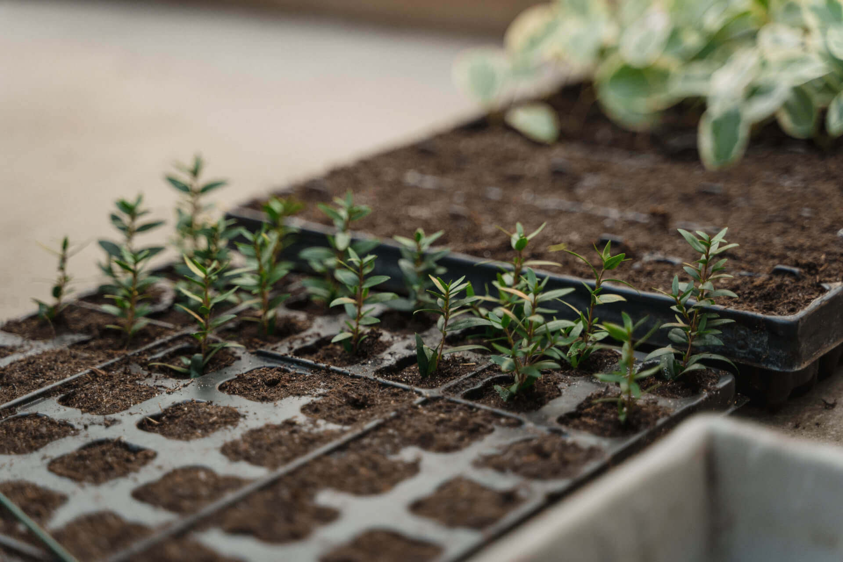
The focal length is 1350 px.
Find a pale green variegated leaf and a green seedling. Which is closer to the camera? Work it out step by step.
Pale green variegated leaf: pixel (722, 137), depth ≈ 64.3 cm
Green seedling: pixel (696, 312), depth ≈ 47.2 cm
Compare the depths: 47.2 < 64.3
Closer to the camera: green seedling
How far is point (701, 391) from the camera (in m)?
0.467
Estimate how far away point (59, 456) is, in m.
0.443
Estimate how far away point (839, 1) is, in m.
0.587
